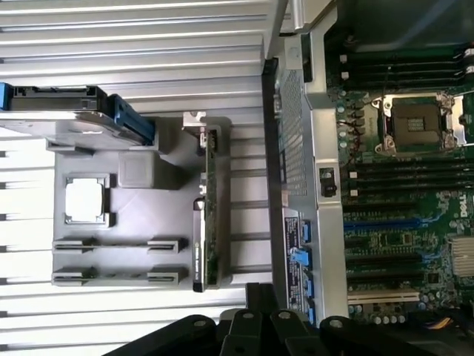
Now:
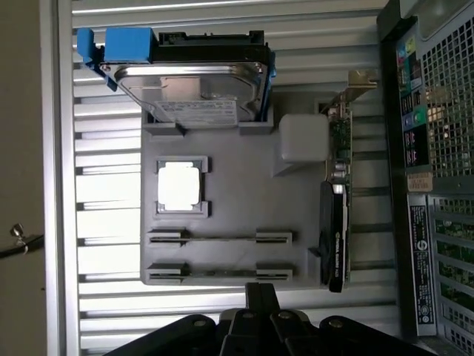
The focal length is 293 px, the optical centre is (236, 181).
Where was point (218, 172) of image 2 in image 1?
[121, 187]
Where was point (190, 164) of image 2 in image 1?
[95, 180]
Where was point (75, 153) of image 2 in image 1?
[0, 169]
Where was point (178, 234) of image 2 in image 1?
[80, 242]
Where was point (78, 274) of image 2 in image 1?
[0, 278]
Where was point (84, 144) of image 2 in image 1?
[8, 162]
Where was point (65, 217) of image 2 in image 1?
out of view
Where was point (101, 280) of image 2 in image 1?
[20, 282]
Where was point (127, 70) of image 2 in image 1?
out of view
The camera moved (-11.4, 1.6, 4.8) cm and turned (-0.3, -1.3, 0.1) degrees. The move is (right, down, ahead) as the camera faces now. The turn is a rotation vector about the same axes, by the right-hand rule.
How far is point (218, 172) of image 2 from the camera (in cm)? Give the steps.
Match in image 1: (121, 187)
Lens distortion: small
With the camera's turn undone = (121, 187) rotated by (0.3, 1.3, -0.1) degrees = (129, 186)
Disparity in x = 129 − 218 = -89 px
Pixels from centre = 129 − 236 = -107 px
Depth = (focal length × move right − pixels from centre × move ahead) / disparity = (293 × (-11.4) − (-107) × 4.8) / (-89) = (-3340.2 − (-513.6)) / (-89) = -2826.6 / (-89) = 31.8 cm
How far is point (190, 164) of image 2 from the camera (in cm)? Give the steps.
Match in image 1: (95, 180)
Lens distortion: small
With the camera's turn undone = (95, 180) rotated by (0.3, 1.3, -0.1) degrees = (103, 179)
Disparity in x = 103 − 190 = -87 px
Pixels from centre = 103 − 236 = -133 px
Depth = (focal length × move right − pixels from centre × move ahead) / disparity = (293 × (-11.4) − (-133) × 4.8) / (-87) = (-3340.2 − (-638.4)) / (-87) = -2701.8 / (-87) = 31.1 cm
